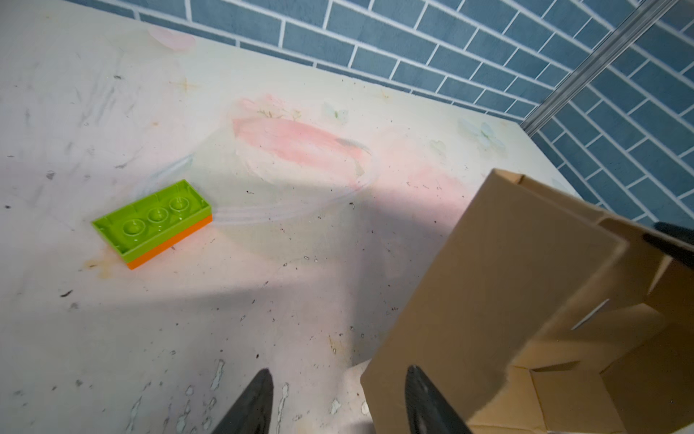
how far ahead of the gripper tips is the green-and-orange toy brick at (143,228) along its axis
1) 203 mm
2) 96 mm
2) 96 mm
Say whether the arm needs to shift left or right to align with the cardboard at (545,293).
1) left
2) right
2) right
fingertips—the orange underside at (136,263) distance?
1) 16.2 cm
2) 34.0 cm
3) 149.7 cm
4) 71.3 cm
1) 16.2 cm
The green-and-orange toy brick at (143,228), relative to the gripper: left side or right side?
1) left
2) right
1) left
